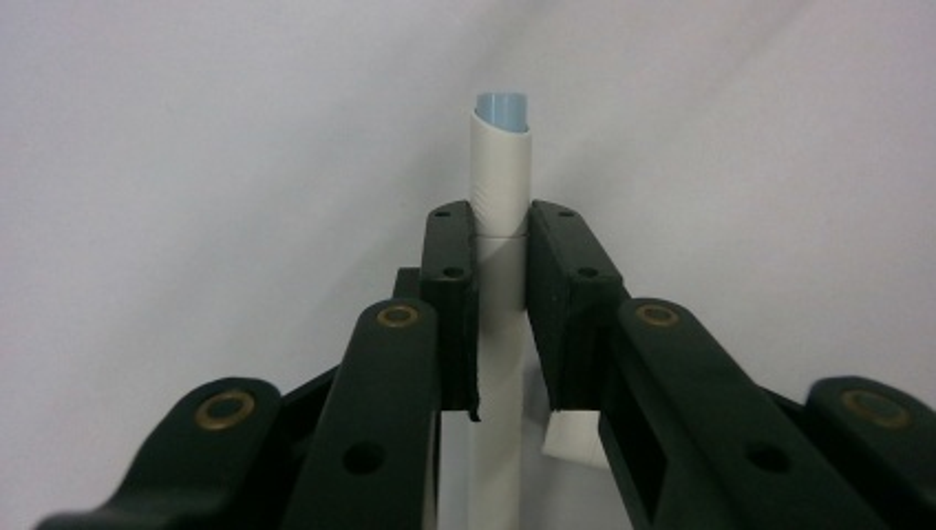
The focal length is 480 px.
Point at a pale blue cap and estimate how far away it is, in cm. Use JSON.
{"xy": [502, 104], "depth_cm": 9.5}
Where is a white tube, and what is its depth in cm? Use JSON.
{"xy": [497, 146], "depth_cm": 9.7}
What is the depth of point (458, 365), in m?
0.08
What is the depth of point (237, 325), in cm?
15.0
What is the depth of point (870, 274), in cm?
12.6
